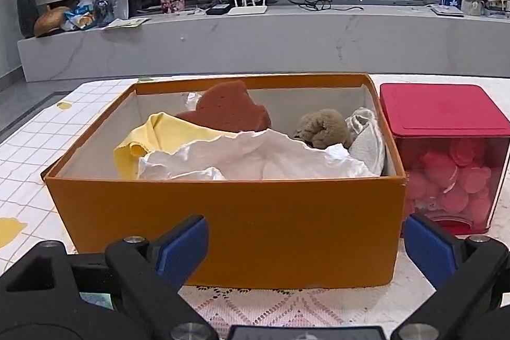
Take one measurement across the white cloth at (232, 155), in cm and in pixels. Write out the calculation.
Physical size ≈ 17.0 cm
Edge pixels: (142, 157), (348, 153)
Size in pixels = √((348 − 142)² + (157 − 153)²) = 206 px
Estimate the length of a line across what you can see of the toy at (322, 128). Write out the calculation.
Physical size ≈ 5.3 cm
Edge pixels: (296, 129), (347, 128)
Size in pixels = √((347 − 296)² + (129 − 128)²) = 51 px
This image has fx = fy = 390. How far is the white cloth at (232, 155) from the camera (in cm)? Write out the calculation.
Distance = focal length × physical size / size in pixels = 390 × 17.0 / 206 = 32.2 cm
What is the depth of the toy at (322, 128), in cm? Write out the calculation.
Distance = focal length × physical size / size in pixels = 390 × 5.3 / 51 = 40.5 cm
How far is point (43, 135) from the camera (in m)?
0.589
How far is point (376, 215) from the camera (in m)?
0.270
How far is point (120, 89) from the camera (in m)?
0.767
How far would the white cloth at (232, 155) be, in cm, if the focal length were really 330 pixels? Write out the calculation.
Distance = focal length × physical size / size in pixels = 330 × 17.0 / 206 = 27.2 cm
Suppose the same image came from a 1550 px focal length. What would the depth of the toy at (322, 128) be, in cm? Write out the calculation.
Distance = focal length × physical size / size in pixels = 1550 × 5.3 / 51 = 161.1 cm
